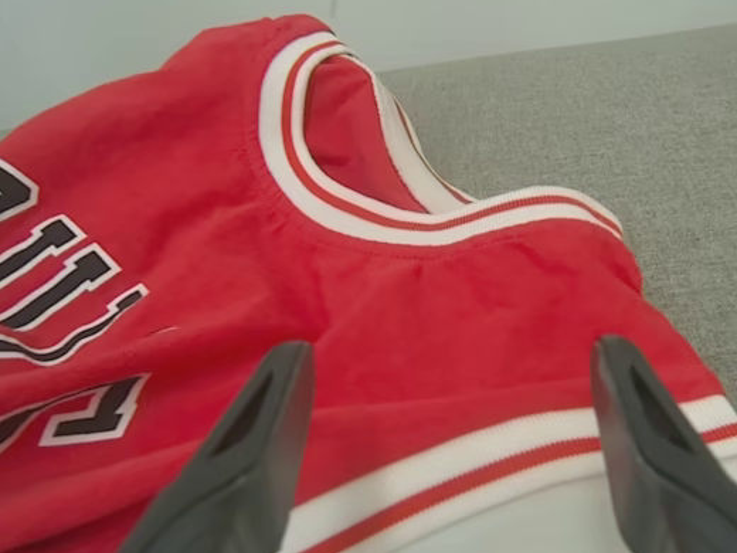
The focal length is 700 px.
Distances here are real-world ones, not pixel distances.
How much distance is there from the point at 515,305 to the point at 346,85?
127 millimetres

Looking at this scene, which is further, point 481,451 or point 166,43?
point 166,43

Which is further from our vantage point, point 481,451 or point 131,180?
point 131,180

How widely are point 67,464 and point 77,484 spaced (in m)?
0.01

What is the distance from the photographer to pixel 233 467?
0.09 m

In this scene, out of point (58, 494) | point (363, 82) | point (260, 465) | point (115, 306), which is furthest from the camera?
point (363, 82)

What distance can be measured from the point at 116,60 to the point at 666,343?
1.725 ft

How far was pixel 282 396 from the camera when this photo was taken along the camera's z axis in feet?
0.32

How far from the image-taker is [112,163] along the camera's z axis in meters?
0.24

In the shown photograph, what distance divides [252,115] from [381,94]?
0.148ft

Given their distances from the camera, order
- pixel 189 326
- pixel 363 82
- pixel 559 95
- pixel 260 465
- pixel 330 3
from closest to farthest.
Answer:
pixel 260 465 < pixel 189 326 < pixel 363 82 < pixel 559 95 < pixel 330 3

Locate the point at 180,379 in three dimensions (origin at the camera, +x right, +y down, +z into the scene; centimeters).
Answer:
(-4.5, 2.6, 18.1)

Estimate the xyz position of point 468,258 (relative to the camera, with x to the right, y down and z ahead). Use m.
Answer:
(0.027, -0.005, 0.184)

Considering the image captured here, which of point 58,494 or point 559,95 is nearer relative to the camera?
point 58,494

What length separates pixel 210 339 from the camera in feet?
0.60

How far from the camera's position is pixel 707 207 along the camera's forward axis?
0.21 m

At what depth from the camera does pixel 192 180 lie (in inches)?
9.27

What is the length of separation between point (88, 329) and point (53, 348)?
0.01 meters

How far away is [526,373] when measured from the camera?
0.15 metres

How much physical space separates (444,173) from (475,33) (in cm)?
29.8

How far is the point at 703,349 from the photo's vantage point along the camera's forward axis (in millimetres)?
161

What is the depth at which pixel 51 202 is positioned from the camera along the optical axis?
0.756ft

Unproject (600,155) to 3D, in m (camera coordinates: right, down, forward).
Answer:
(0.085, -0.045, 0.250)
